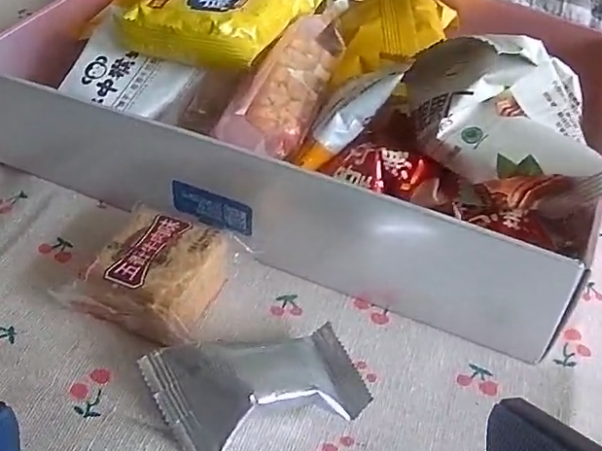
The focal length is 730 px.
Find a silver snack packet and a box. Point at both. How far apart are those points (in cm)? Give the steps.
Silver snack packet: pixel (212, 386), depth ≈ 19.4 cm
Box: pixel (504, 294), depth ≈ 21.8 cm
Difference in the image plane ≈ 9.3 cm
Depth difference = 21.8 − 19.4 = 2.4 cm
Straight-line distance = √(difference in the image plane² + depth difference²) = √(9.3² + 2.4²) = 9.6 cm
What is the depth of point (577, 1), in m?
0.364
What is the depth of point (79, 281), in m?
0.225
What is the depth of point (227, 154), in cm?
23.7
